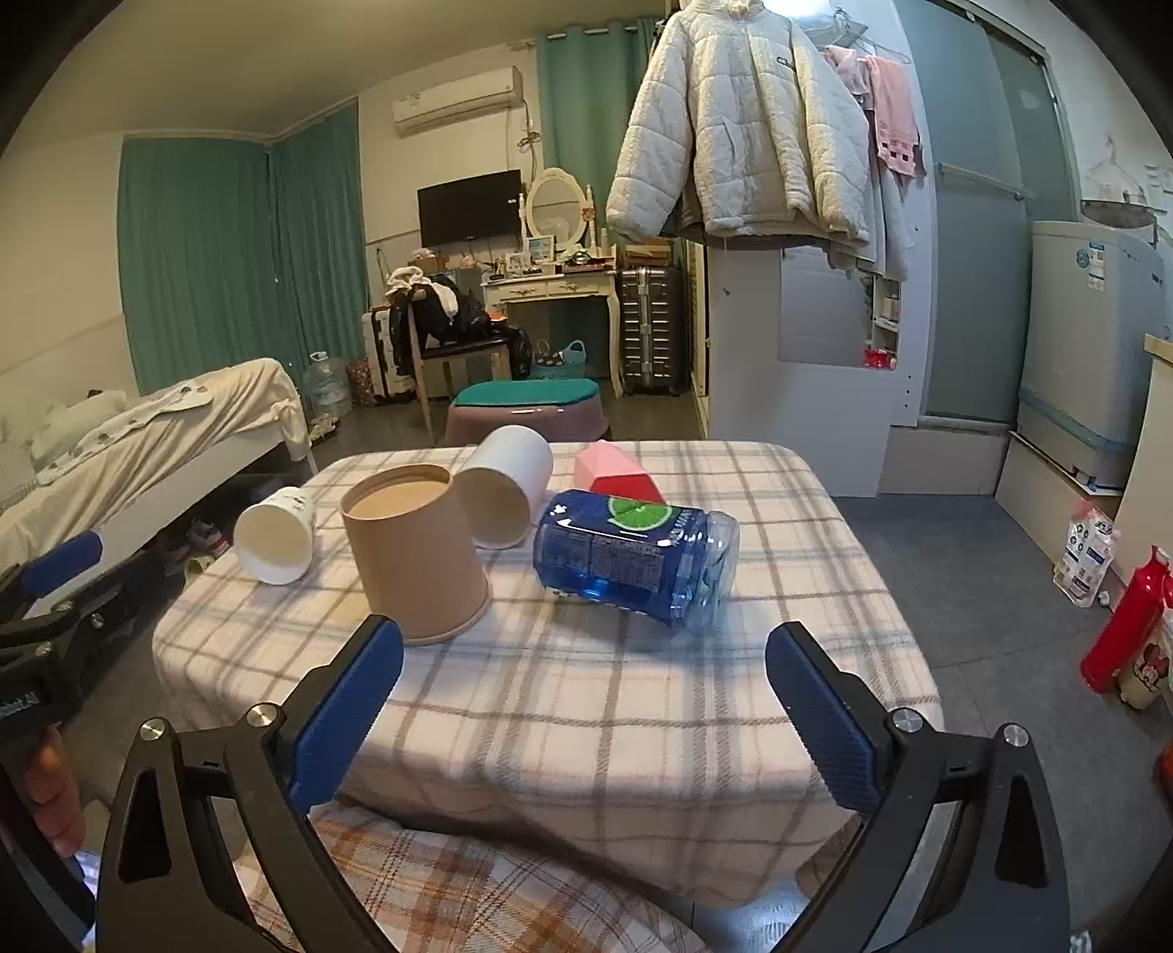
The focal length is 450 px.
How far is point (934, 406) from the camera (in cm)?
117.6
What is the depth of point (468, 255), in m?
2.605
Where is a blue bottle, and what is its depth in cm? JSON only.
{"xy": [657, 561], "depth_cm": 22.5}
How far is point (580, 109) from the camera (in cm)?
203.4
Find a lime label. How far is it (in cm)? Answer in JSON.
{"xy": [629, 514], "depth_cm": 25.1}
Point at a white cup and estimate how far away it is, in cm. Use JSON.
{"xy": [275, 531], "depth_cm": 30.0}
